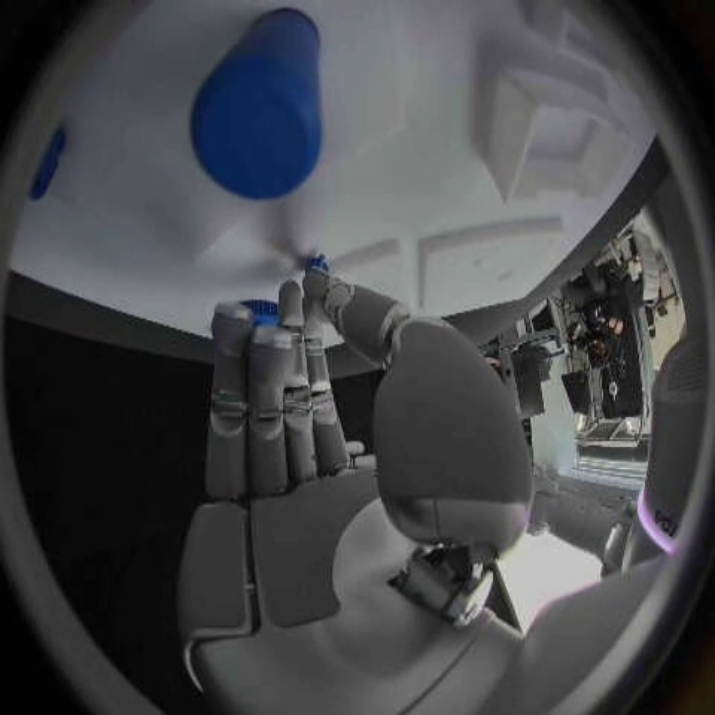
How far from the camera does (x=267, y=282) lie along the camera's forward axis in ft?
0.43

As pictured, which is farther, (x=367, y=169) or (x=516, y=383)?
(x=516, y=383)

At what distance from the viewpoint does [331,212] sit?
9.0 cm

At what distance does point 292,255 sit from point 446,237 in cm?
9.8

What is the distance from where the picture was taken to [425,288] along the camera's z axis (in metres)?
0.17

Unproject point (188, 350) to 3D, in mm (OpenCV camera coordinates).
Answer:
(-242, -5, 237)

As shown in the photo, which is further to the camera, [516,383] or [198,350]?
[516,383]

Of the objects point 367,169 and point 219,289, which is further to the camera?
point 219,289

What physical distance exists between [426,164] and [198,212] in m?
0.10

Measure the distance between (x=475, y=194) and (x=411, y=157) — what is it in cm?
4.4

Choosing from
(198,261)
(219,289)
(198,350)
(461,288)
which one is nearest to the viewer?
(198,261)

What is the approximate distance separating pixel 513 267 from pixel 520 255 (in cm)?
2.0

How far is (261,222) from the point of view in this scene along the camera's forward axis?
86 millimetres

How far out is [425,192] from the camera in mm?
83

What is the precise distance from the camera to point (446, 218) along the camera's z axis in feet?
0.33

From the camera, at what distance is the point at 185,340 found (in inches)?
7.82

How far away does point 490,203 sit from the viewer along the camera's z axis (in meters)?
0.09

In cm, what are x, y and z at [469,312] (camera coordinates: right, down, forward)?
(17.0, -5.0, 25.9)

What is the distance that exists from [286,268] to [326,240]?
0.03 m

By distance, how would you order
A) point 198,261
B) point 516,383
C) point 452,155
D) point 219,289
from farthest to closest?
1. point 516,383
2. point 219,289
3. point 198,261
4. point 452,155

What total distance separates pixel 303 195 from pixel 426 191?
0.06 m

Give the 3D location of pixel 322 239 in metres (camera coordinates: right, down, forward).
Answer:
(-0.017, -0.053, 0.106)

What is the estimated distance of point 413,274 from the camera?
0.15m
